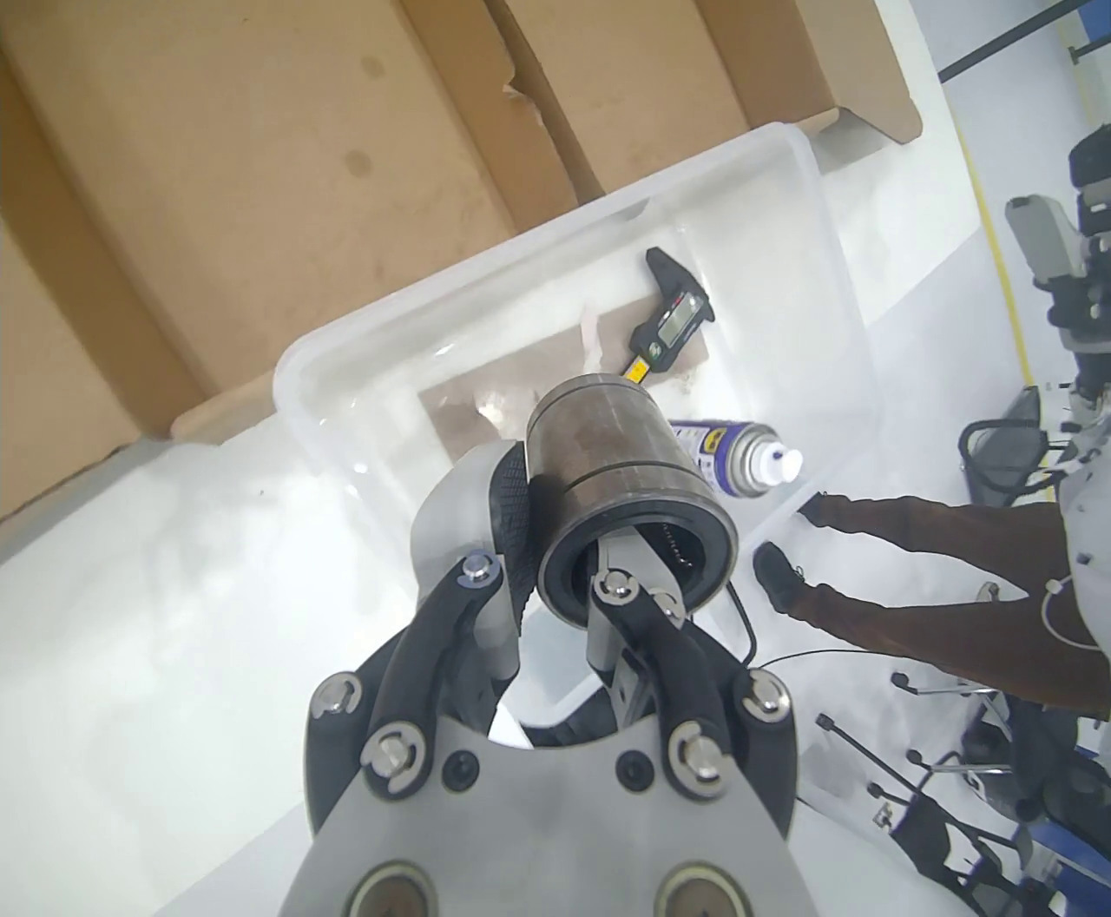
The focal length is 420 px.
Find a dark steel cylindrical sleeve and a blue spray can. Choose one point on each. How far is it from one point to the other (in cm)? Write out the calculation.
Dark steel cylindrical sleeve: pixel (608, 451), depth ≈ 11.8 cm
Blue spray can: pixel (719, 454), depth ≈ 22.7 cm
Difference in the image plane ≈ 7.9 cm
Depth difference = 22.7 − 11.8 = 10.9 cm
Distance = √(difference in the image plane² + depth difference²) = √(7.9² + 10.9²) = 13.5 cm
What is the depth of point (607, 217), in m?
0.185
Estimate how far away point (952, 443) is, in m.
1.679
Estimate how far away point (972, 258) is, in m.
1.645
